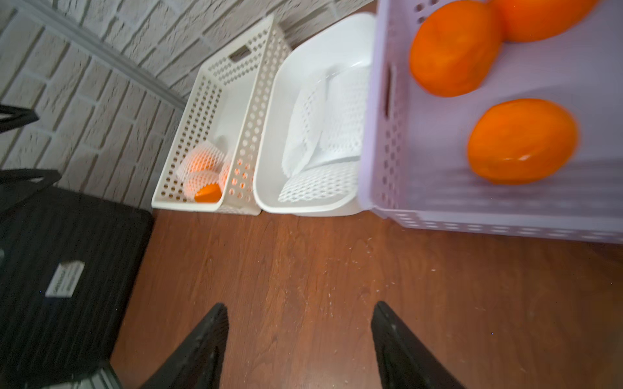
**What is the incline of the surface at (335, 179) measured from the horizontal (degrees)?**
18

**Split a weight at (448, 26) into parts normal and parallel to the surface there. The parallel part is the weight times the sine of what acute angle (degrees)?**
13

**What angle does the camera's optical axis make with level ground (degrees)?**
51

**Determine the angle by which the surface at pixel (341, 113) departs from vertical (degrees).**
85

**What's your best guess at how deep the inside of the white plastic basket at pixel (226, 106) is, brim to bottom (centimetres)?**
7.1

